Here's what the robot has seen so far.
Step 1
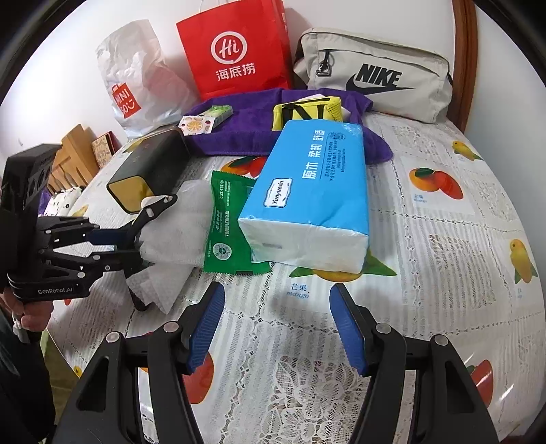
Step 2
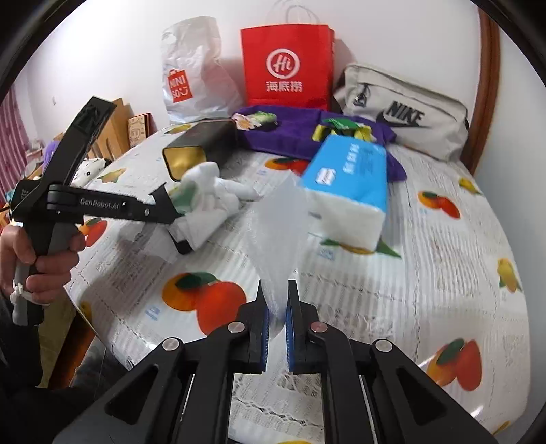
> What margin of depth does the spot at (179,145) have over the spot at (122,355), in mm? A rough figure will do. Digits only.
135
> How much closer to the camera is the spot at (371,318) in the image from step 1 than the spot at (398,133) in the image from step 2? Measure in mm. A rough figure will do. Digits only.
307
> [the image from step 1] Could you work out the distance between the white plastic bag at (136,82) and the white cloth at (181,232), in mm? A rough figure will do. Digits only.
438
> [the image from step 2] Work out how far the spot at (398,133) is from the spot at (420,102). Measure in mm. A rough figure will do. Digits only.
106
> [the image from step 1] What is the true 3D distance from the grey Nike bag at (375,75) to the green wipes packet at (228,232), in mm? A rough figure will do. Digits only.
395
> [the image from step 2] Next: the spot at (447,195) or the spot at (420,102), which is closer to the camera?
spot at (447,195)
